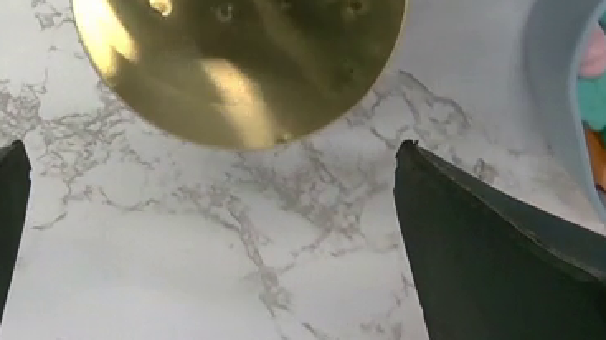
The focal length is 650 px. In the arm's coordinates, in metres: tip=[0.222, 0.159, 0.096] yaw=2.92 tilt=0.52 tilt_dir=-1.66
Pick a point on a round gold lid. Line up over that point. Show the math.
Round gold lid: at (248, 45)
Where the gripper would land: (216, 135)
Gap right in the image: about 0.008 m
Gap up in the image: about 0.024 m
Image right, in the arm's axes = (cos(yaw), sin(yaw)) = (cos(2.92), sin(2.92)) = (-0.976, 0.220)
Image up, in the arm's axes = (-sin(yaw), cos(yaw)) = (-0.220, -0.976)
Move = gap right * image right + gap up * image up = 0.008 * (-0.976, 0.220) + 0.024 * (-0.220, -0.976) = (-0.013, -0.022) m
Target = tip + move = (0.222, 0.159) + (-0.013, -0.022) = (0.209, 0.137) m
Length of the move = sqrt((-0.013)^2 + (-0.022)^2) = 0.026 m
Already lined up (within 0.02 m)? 0.026 >= 0.02, so no
